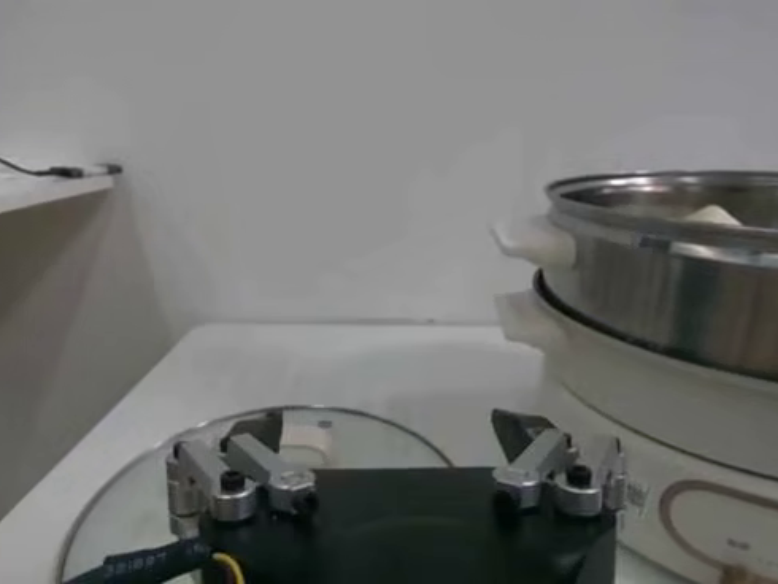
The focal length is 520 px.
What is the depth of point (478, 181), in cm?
65.4
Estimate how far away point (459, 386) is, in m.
0.55
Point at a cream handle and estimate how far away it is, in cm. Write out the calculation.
Position in the image: (532, 240)
Edges: (496, 241), (573, 241)
Span in pixels = 573 - 496 = 77 px
Physical span ≈ 5.0 cm
Depth = focal length · physical span / span in pixels = 520 · 5.0 / 77 = 33.8 cm
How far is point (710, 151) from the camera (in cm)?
61.7
